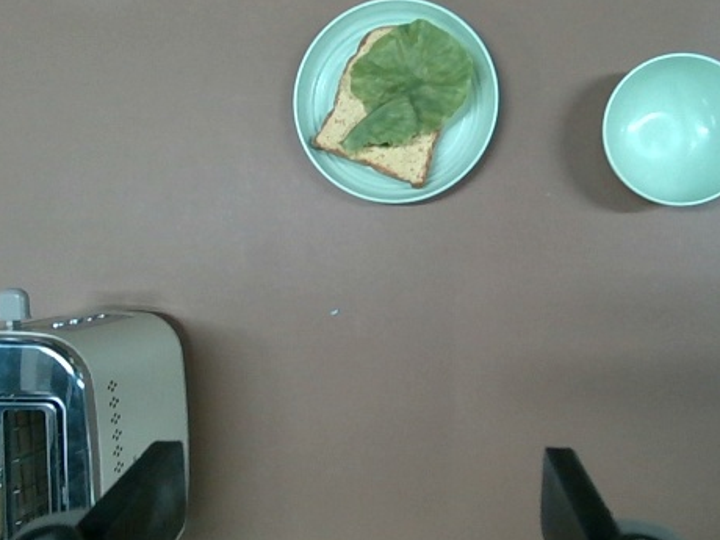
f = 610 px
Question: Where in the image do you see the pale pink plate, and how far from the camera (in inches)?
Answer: can't see any pale pink plate

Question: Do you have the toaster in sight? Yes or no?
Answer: yes

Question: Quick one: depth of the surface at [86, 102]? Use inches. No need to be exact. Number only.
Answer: 26

